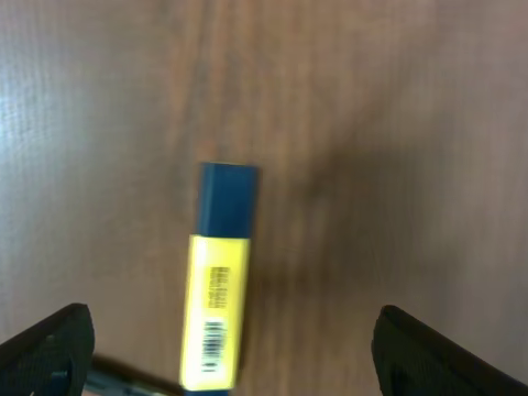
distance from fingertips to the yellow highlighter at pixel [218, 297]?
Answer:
About 6.9 cm.
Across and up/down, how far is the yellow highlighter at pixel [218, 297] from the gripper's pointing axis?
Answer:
Left by 0.5 cm; down by 4.1 cm.
